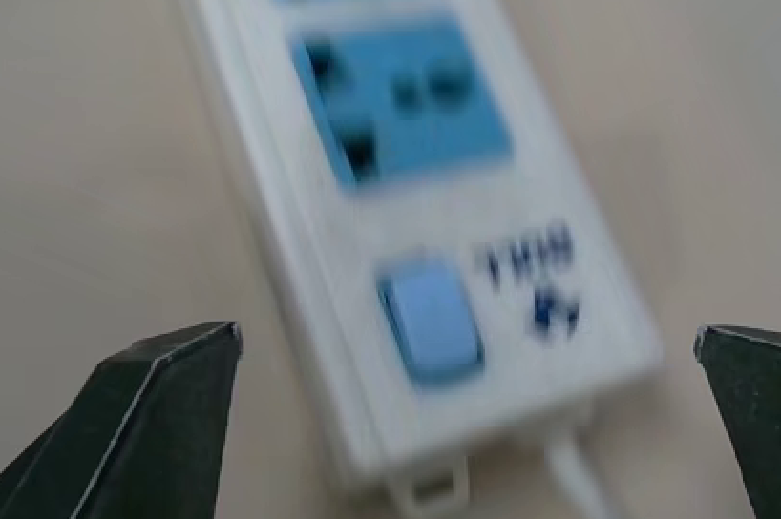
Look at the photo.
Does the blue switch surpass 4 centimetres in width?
No
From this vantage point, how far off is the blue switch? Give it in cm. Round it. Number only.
14
